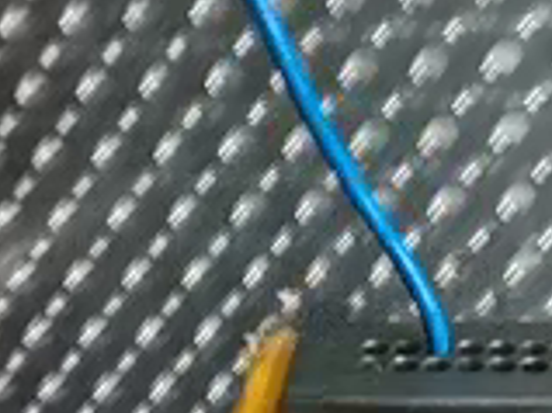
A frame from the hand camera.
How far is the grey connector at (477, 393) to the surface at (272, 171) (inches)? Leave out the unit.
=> 7.7
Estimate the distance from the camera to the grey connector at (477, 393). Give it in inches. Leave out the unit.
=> 4.6
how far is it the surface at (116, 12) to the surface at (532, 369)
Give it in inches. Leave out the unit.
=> 8.4
